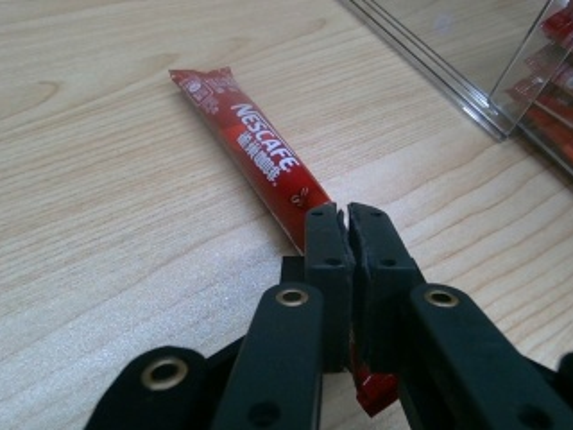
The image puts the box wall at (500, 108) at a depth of 0.161 m.
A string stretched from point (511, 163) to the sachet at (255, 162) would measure 0.113 m.
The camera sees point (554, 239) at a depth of 0.140 m.
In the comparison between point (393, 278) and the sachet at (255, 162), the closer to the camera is point (393, 278).
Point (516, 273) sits 0.130 m from the camera.
